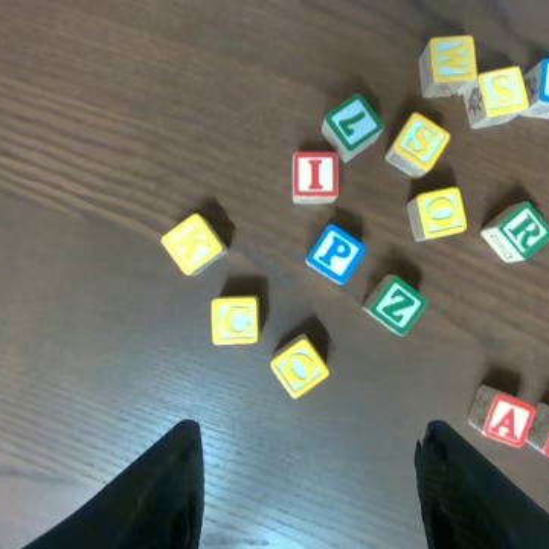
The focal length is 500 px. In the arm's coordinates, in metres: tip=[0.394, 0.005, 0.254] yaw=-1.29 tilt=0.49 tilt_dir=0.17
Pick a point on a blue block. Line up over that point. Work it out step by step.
Blue block: pixel (336, 256)
Spot straight below the gripper: (283, 334)
Error right in the picture ≈ 0.033 m
Error up in the picture ≈ 0.054 m
Picture right, in the arm's axes = (cos(yaw), sin(yaw)) = (cos(-1.29), sin(-1.29)) = (0.277, -0.961)
Picture up, in the arm's axes = (-sin(yaw), cos(yaw)) = (0.961, 0.277)
Move = error right * picture right + error up * picture up = 0.033 * (0.277, -0.961) + 0.054 * (0.961, 0.277) = (0.061, -0.017) m
Goal = tip + move = (0.394, 0.005) + (0.061, -0.017) = (0.455, -0.012) m
Distance to move = sqrt(0.061^2 + (-0.017)^2) = 0.063 m
Lined up to begin with (within 0.02 m)? 0.063 >= 0.02, so no
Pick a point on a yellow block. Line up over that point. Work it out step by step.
Yellow block: pixel (298, 365)
Spot straight below the gripper: (283, 334)
Error right in the picture ≈ 0.008 m
Error up in the picture ≈ -0.018 m
Picture right, in the arm's axes = (cos(yaw), sin(yaw)) = (cos(-1.29), sin(-1.29)) = (0.277, -0.961)
Picture up, in the arm's axes = (-sin(yaw), cos(yaw)) = (0.961, 0.277)
Move = error right * picture right + error up * picture up = 0.008 * (0.277, -0.961) + (-0.018) * (0.961, 0.277) = (-0.015, -0.013) m
Goal = tip + move = (0.394, 0.005) + (-0.015, -0.013) = (0.379, -0.008) m
Distance to move = sqrt((-0.015)^2 + (-0.013)^2) = 0.01985 m
Lined up to begin with (within 0.02 m)? 0.01985 < 0.02, so yes
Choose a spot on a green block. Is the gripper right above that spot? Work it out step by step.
Green block: pixel (397, 304)
Spot straight below the gripper: (283, 334)
Error right in the picture ≈ 0.074 m
Error up in the picture ≈ 0.022 m
Picture right, in the arm's axes = (cos(yaw), sin(yaw)) = (cos(-1.29), sin(-1.29)) = (0.277, -0.961)
Picture up, in the arm's axes = (-sin(yaw), cos(yaw)) = (0.961, 0.277)
Move = error right * picture right + error up * picture up = 0.074 * (0.277, -0.961) + 0.022 * (0.961, 0.277) = (0.042, -0.065) m
Goal = tip + move = (0.394, 0.005) + (0.042, -0.065) = (0.436, -0.060) m
Distance to move = sqrt(0.042^2 + (-0.065)^2) = 0.077 m
Lined up (within 0.02 m)? 0.077 >= 0.02, so no
